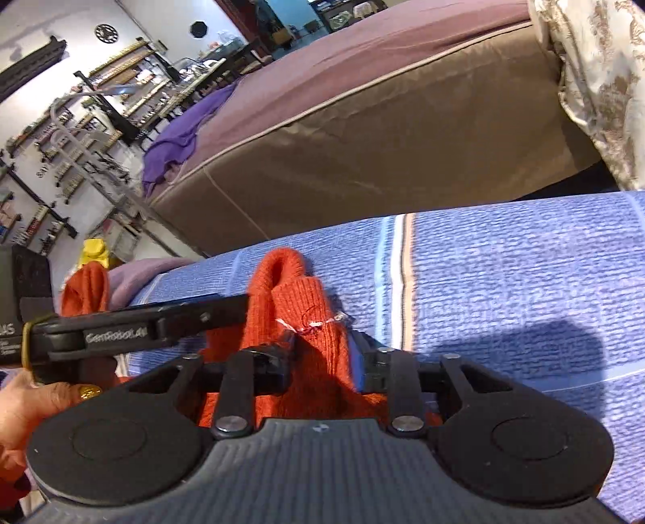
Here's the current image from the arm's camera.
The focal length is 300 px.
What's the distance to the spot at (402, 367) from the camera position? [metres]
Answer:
The spot at (402, 367) sits about 0.084 m away.
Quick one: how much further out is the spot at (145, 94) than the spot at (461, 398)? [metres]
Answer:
2.973 m more distance.
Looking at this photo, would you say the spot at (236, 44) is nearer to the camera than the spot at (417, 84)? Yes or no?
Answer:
no
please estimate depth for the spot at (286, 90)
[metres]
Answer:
Maybe 0.560 m.
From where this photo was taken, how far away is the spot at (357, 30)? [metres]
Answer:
About 0.642 m from the camera.
